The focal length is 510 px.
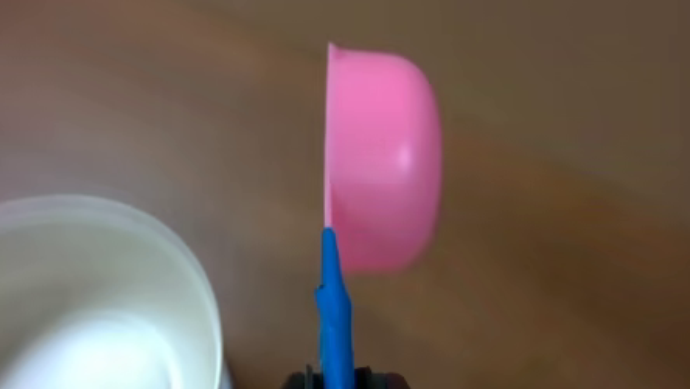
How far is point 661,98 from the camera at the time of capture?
1.049 ft

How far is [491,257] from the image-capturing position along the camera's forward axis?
1.196 feet

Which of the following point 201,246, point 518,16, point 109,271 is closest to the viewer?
point 109,271

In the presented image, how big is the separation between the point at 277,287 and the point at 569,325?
20.0 cm

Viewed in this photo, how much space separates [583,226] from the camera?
383 mm

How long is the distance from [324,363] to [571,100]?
1.075 ft

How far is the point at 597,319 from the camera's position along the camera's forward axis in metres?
0.339

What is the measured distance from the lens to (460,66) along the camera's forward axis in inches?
15.11

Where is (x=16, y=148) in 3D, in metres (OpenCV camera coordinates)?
(-0.264, -0.037, 0.406)

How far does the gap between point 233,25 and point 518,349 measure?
1.239 feet

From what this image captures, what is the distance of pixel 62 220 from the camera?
0.249 m

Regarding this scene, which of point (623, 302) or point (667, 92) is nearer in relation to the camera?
point (667, 92)

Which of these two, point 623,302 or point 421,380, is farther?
point 623,302

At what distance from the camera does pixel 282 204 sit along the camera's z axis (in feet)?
1.260

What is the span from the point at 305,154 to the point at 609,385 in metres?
0.272

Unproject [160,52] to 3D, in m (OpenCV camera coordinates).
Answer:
(-0.173, -0.134, 0.480)

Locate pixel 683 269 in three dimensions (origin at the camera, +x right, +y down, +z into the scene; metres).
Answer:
(0.250, 0.056, 0.365)

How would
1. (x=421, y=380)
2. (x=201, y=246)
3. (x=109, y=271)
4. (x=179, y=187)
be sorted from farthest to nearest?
(x=179, y=187) > (x=201, y=246) > (x=421, y=380) > (x=109, y=271)

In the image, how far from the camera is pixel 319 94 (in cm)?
45.6

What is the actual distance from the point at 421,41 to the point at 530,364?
244 millimetres

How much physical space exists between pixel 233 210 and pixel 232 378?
0.125 m

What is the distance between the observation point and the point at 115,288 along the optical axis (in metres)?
0.271
